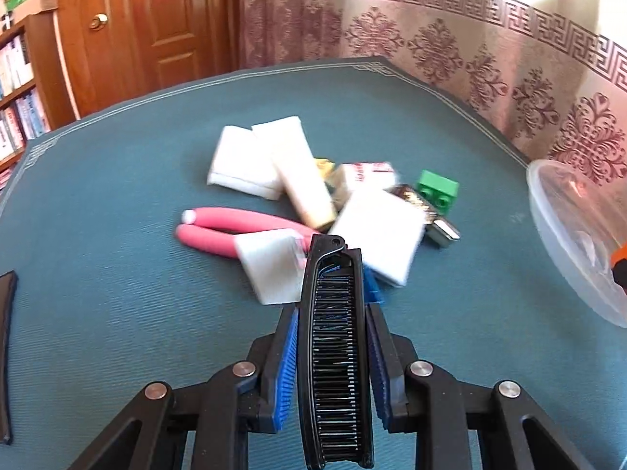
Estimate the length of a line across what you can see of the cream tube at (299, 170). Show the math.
Physical size ≈ 3.1 cm
Endpoints: (281, 181), (316, 161)
Size in pixels = √((316 - 281)² + (181 - 161)²) = 40 px
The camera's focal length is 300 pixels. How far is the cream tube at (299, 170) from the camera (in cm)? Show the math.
Distance from the camera = focal length · physical size / size in pixels = 300 · 3.1 / 40 = 23.2 cm
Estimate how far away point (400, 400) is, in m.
0.067
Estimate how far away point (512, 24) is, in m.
0.264
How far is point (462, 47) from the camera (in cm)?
41.3
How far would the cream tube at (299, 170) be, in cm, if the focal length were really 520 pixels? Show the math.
Distance from the camera = focal length · physical size / size in pixels = 520 · 3.1 / 40 = 40.3 cm
